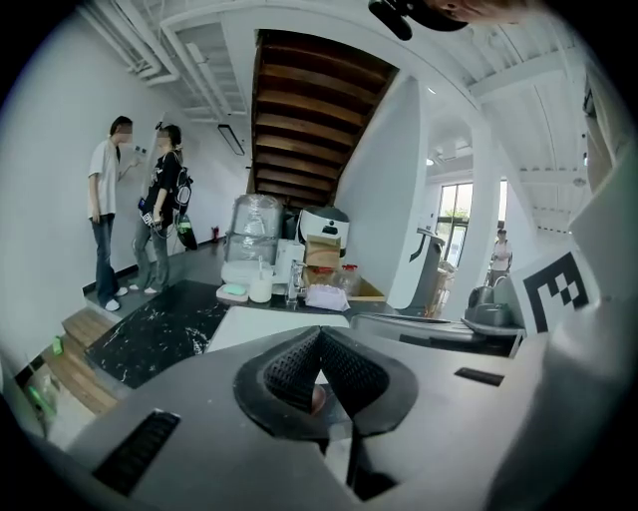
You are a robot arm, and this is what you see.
What depth would a depth sensor at the camera report for the spot at <431, 221>? Round it.
approx. 5.9 meters
What's the range from the camera to the spot at <435, 169>? Round it.
approx. 4.3 meters
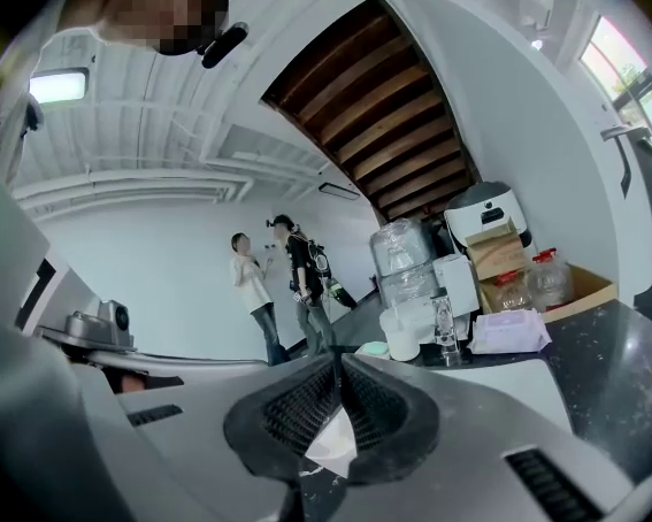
What depth would a depth sensor at the camera report for the spot at <216, 148>? Round it.
approx. 1.5 meters
What's the range from the camera to the spot at <369, 289>? Round it.
approx. 4.2 meters
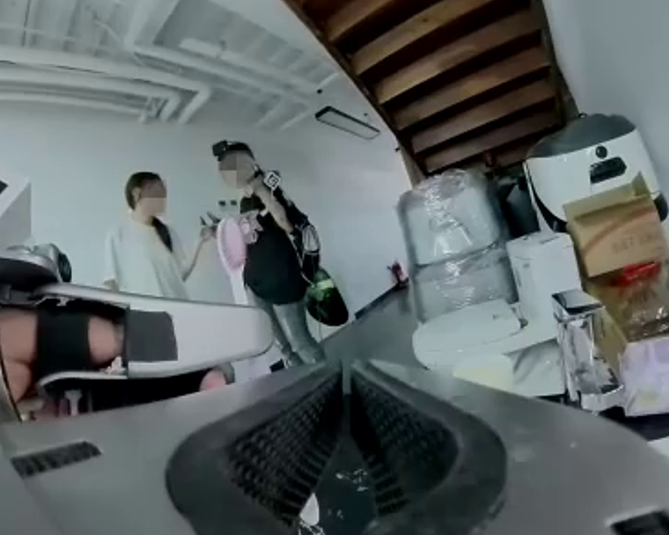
What depth would a depth sensor at the camera report for the spot at <495, 120>? Round it.
approx. 1.7 meters
What's the range from the camera to the spot at <404, 109>? Round it.
approx. 1.9 meters
